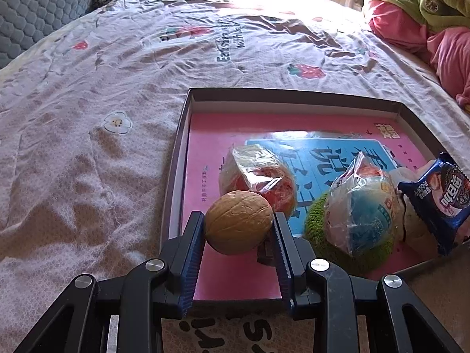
Question: which of the bedspread located at (49, 165) and the brownish-yellow round fruit located at (238, 220) does the camera see from farther away
Format: JSON
Answer: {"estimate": "bedspread"}

Question: For a 1.5 cm opening, is the brownish-yellow round fruit located at (238, 220) narrow enough? Format: JSON
Answer: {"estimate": false}

